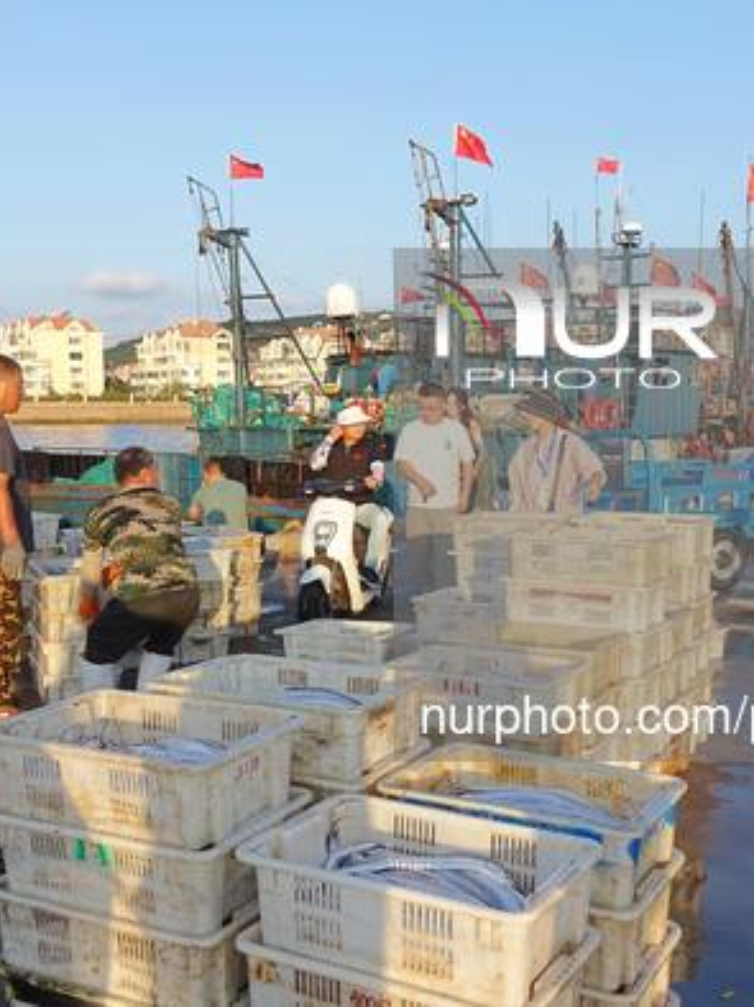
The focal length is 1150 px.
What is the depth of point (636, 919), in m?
3.127
